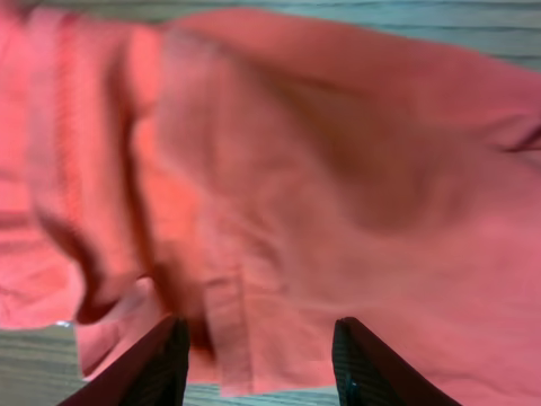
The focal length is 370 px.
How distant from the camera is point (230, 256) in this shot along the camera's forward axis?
0.615ft

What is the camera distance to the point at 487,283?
17.4 centimetres

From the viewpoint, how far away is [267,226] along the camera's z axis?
0.179 meters

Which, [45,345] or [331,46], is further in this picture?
[45,345]

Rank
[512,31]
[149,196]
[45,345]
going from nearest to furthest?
1. [512,31]
2. [149,196]
3. [45,345]

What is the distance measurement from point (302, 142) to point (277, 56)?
0.131ft

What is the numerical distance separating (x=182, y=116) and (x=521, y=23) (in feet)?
0.483

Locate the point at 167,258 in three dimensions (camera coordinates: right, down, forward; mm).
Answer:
(-55, 30, 195)

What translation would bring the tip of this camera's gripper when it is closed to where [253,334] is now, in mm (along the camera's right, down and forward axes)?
(-6, 36, 102)

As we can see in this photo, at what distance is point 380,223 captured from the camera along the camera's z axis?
0.554 ft

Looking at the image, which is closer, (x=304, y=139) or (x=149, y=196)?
(x=304, y=139)

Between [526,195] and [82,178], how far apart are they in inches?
8.16

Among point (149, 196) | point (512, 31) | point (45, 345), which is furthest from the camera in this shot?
point (45, 345)

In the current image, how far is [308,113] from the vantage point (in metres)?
0.163

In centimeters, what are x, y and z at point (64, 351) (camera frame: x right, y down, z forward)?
(-14.3, 10.3, 24.8)

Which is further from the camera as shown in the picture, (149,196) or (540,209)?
(149,196)

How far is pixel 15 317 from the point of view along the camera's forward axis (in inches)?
8.79

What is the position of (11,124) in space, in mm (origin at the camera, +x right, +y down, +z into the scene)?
(-136, -41, 187)

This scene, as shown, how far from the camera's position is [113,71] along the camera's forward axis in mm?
167

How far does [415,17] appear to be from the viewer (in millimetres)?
153

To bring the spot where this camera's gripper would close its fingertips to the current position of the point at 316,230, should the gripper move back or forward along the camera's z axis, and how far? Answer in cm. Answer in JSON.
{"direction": "forward", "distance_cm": 8.0}

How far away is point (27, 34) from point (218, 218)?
127 mm

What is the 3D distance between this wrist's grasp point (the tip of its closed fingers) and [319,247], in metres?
0.088

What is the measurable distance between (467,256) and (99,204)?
0.180m

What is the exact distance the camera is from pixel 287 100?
6.37 inches

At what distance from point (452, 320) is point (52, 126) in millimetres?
222

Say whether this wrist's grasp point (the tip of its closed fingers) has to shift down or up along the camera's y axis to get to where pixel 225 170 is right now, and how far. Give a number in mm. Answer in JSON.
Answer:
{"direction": "up", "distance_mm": 50}
